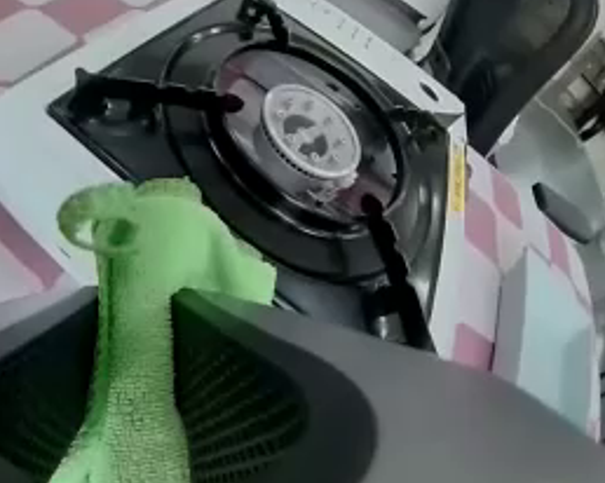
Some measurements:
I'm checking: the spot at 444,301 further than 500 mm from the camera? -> no
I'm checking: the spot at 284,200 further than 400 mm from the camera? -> no
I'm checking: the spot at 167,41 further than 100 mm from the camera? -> yes
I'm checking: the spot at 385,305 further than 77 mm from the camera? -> yes
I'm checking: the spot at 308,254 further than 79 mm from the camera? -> yes
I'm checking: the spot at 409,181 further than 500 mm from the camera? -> no
